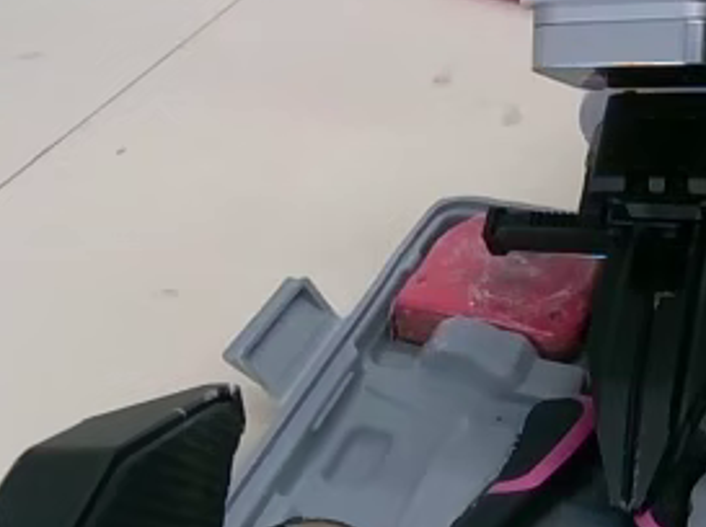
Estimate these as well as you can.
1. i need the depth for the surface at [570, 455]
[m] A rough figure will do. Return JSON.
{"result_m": 0.25}
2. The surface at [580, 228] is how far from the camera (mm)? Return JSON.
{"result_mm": 273}
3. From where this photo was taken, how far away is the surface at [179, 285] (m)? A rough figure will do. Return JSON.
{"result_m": 0.38}
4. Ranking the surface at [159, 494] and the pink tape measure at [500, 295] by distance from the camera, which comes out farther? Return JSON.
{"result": "pink tape measure at [500, 295]"}
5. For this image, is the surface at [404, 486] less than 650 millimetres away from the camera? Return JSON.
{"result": true}
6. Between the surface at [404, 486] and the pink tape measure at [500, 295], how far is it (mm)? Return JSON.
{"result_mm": 75}
